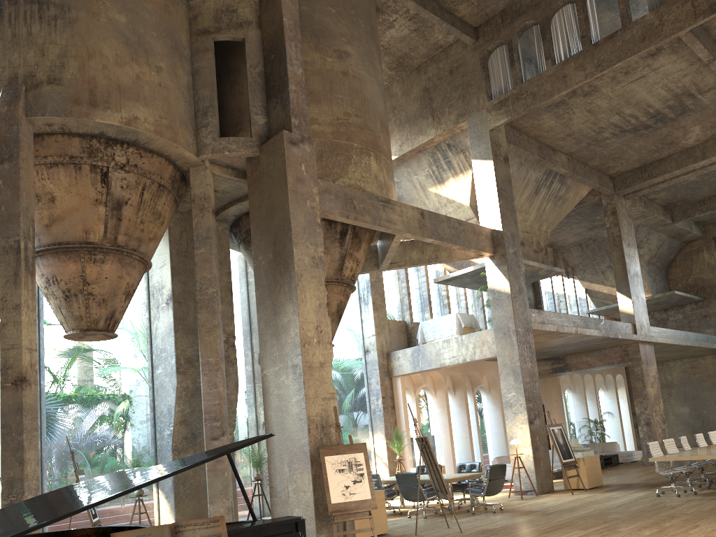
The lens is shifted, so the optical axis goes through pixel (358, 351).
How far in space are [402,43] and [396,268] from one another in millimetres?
5926

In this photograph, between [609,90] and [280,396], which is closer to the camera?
[280,396]

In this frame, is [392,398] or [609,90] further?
[392,398]

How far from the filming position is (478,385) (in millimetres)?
20362

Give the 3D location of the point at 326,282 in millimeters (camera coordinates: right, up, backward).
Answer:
(-640, 1414, -12632)

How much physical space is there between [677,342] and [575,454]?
26.3 metres

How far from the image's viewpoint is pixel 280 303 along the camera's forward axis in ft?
31.3

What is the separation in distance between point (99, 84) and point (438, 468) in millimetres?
7566

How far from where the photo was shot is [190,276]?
12052mm

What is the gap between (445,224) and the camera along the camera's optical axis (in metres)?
13.6

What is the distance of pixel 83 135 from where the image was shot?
29.3 feet

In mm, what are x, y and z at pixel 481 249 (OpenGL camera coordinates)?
(2897, 2402, -14423)

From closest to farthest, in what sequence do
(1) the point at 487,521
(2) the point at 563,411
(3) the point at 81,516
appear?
(1) the point at 487,521, (2) the point at 563,411, (3) the point at 81,516

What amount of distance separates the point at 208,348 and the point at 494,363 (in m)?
13.3

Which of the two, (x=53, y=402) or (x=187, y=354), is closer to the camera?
(x=187, y=354)

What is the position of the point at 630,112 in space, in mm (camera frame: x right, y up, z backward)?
(7098, 6238, -16014)

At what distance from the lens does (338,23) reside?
41.0ft

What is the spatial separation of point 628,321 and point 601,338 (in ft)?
8.77

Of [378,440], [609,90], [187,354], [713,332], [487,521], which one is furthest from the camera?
[713,332]

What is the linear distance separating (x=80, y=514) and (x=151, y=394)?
28.8 ft

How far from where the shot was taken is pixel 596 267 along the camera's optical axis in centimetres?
2605

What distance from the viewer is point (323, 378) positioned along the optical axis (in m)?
9.30

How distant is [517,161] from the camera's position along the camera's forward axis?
17502 millimetres
